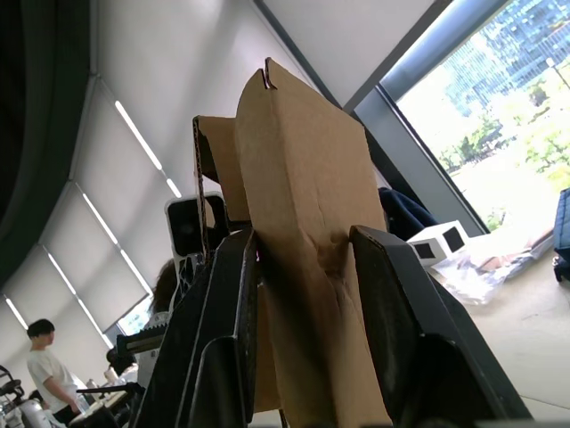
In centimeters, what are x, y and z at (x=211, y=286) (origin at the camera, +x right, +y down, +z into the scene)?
(-1.4, 1.5, 6.9)

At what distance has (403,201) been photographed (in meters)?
1.006

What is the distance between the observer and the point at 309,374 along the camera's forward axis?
0.086 m

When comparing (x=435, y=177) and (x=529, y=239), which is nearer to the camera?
(x=529, y=239)

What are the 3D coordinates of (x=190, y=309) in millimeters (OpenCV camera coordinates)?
(-18, 18, 66)

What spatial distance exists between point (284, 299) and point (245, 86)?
59 millimetres

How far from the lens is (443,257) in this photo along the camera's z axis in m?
0.706

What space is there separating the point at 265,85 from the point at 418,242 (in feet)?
2.392

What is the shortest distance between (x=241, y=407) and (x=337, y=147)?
0.291 ft

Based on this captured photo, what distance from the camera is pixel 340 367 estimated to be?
8.7cm

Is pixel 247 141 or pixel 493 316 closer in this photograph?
pixel 247 141

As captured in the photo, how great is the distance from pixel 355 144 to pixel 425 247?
663 mm

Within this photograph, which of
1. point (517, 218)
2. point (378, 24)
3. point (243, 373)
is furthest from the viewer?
point (378, 24)

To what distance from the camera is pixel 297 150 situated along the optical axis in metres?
0.095

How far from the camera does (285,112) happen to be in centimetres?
9.2

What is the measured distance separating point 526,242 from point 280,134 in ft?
1.900

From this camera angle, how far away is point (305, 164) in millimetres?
97

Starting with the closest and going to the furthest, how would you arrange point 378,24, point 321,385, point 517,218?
point 321,385 → point 517,218 → point 378,24

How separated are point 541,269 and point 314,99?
53.4 centimetres

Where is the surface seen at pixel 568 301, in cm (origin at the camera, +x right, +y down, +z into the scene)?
(33.2, 10.4, 40.2)

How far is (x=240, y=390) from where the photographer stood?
0.063 m

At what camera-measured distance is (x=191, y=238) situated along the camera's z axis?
0.238 metres
